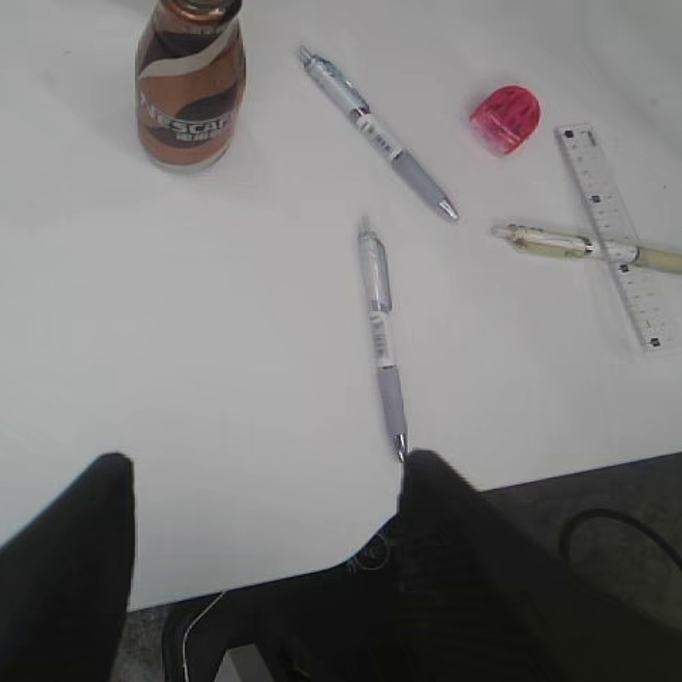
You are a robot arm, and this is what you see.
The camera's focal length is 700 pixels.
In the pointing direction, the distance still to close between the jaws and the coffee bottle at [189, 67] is 243 millimetres.
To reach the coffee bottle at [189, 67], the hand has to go left.
